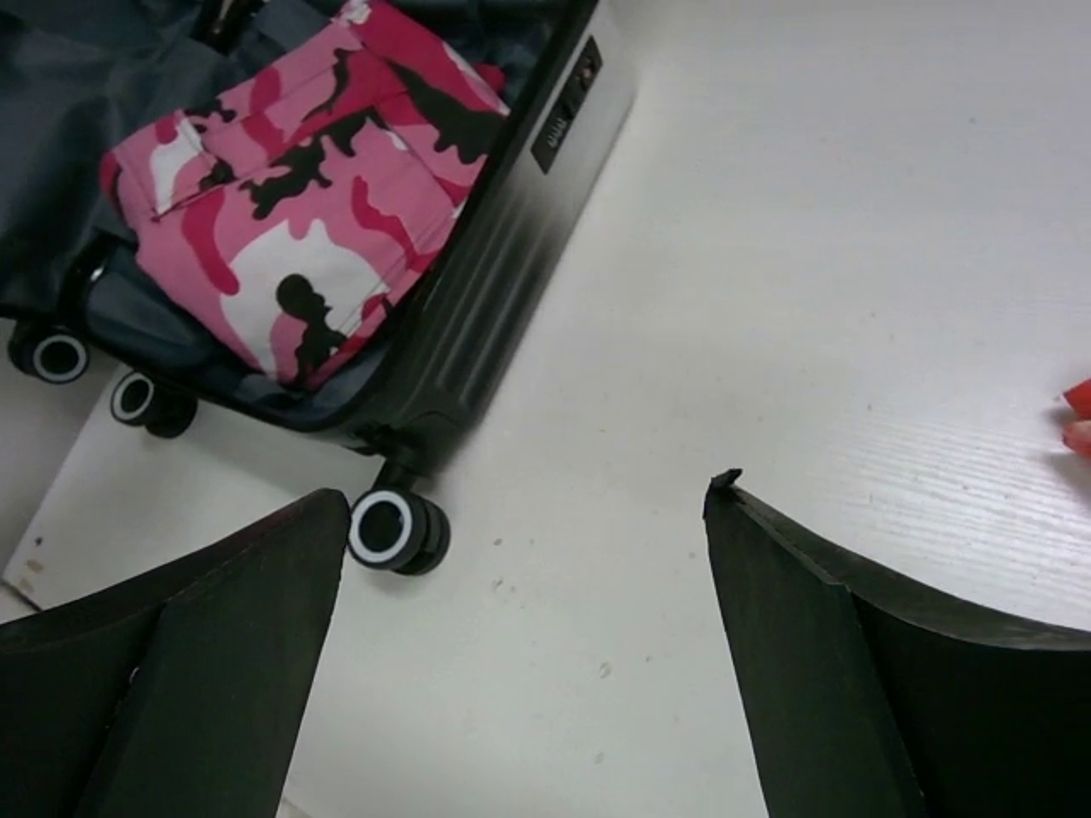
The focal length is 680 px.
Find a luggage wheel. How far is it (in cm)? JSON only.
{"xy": [142, 401], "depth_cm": 60.8}
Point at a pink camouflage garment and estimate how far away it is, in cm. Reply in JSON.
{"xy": [290, 205], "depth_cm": 47.0}
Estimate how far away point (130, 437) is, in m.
0.662
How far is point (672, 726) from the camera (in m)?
0.359
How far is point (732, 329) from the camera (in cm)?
43.0
